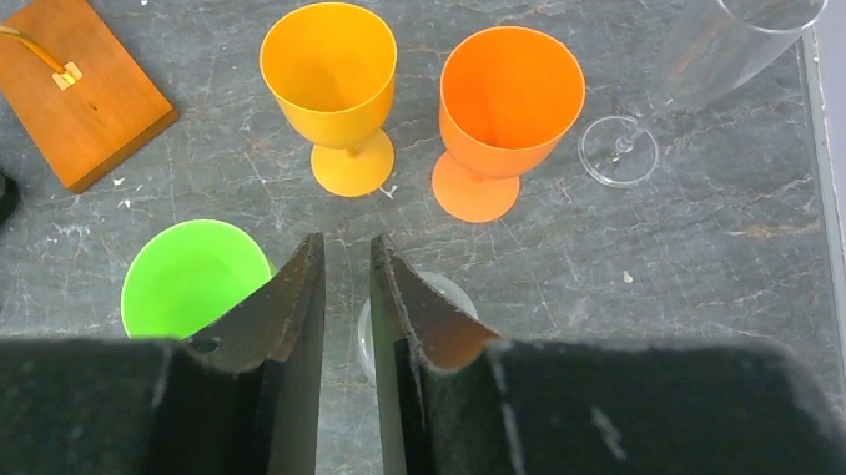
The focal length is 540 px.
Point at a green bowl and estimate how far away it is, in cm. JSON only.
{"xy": [199, 268], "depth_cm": 32.9}
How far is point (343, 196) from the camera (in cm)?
47.6
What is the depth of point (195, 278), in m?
0.331
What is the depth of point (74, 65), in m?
0.526
